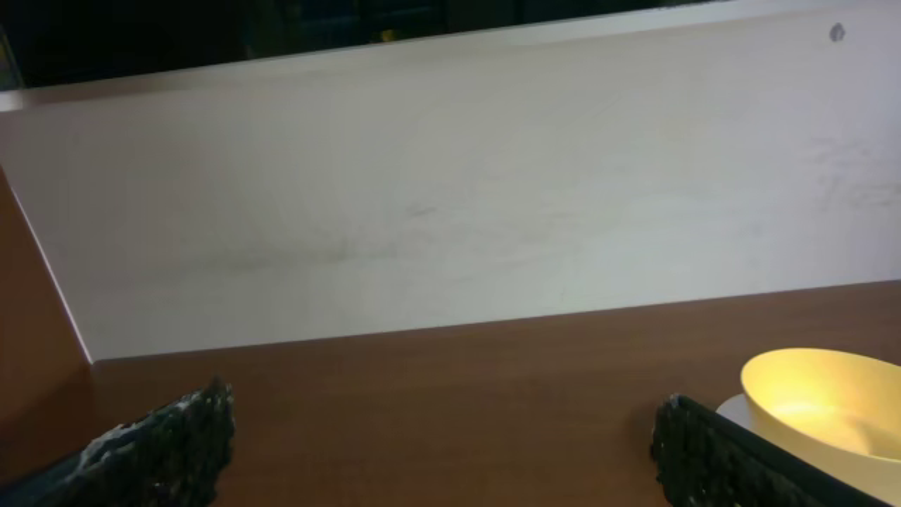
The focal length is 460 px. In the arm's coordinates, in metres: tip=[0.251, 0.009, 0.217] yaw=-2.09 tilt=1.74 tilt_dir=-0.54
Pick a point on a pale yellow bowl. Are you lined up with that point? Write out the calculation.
Pale yellow bowl: pixel (824, 393)
Spot straight below the gripper: below the image
Offset right in the image ~ 0.265 m
Offset up in the image ~ 0.219 m
Image right, in the arm's axes = (cos(yaw), sin(yaw)) = (cos(-2.09), sin(-2.09)) = (-0.496, -0.868)
Image up, in the arm's axes = (-sin(yaw), cos(yaw)) = (0.868, -0.496)
Move = offset right * image right + offset up * image up = 0.265 * (-0.496, -0.868) + 0.219 * (0.868, -0.496) = (0.059, -0.339) m
New position = tip + move = (0.251, 0.009) + (0.059, -0.339) = (0.310, -0.330) m
Length of the move = sqrt(0.059**2 + (-0.339)**2) = 0.344 m
Lined up (within 0.02 m)? 0.344 >= 0.02, so no
